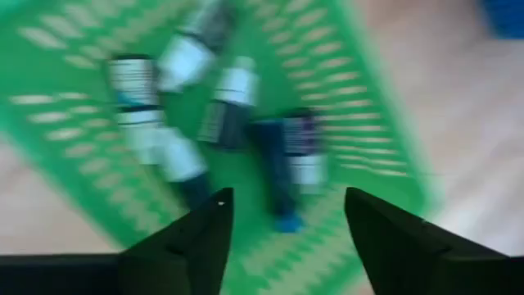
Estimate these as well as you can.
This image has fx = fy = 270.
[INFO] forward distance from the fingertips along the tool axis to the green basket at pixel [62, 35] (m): 0.033
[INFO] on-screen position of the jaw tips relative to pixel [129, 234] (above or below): above
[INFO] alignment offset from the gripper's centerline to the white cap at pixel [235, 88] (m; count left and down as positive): 0.026, -0.038
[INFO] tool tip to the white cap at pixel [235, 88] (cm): 6.5
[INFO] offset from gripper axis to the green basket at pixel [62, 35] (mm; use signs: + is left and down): 102, -64
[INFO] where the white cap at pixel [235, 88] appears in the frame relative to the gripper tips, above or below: above
